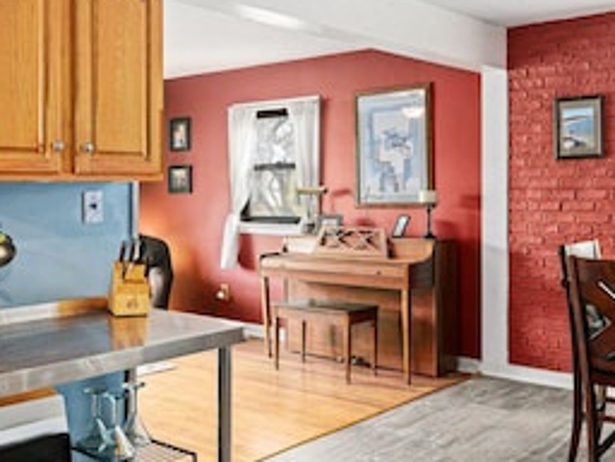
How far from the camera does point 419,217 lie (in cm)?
597

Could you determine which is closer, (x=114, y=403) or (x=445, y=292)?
(x=114, y=403)

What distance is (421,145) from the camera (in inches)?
233

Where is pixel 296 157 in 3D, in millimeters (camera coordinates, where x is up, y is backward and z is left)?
(613, -6670, 88)

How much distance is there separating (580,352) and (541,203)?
2286 mm

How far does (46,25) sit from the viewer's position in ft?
8.00

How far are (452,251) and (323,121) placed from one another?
162 cm

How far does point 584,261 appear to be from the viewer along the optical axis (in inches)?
119

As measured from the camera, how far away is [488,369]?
5583 millimetres

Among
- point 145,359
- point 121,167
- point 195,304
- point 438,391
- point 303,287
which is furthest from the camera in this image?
point 195,304

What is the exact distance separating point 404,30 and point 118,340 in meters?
2.99

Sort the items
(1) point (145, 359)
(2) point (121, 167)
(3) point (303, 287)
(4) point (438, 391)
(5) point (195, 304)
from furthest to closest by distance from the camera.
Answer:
(5) point (195, 304) > (3) point (303, 287) > (4) point (438, 391) > (2) point (121, 167) > (1) point (145, 359)

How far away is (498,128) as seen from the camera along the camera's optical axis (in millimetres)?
5498

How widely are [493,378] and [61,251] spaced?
3.59 meters

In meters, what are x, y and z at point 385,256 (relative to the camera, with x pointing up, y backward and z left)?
(-0.19, -5.63, -0.56)

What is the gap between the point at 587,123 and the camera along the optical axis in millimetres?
5093

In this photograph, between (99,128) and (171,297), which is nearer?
(99,128)

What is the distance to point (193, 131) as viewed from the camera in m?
7.61

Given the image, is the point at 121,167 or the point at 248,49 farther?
the point at 248,49

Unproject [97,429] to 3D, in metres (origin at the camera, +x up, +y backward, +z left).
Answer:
(-0.68, -2.70, 0.72)

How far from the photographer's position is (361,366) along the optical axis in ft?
19.0

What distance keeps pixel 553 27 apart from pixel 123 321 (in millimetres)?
3823

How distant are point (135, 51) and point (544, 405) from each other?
3335mm
